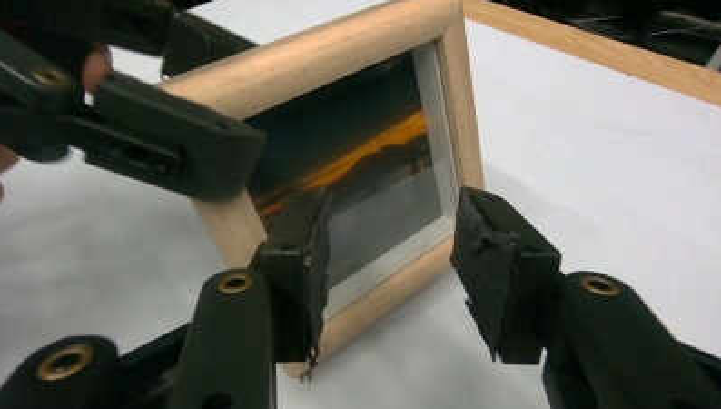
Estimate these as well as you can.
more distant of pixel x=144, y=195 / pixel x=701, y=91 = Pixel x=701, y=91
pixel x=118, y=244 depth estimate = 22 centimetres
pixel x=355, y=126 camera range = 13 centimetres
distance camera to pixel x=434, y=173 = 17 centimetres
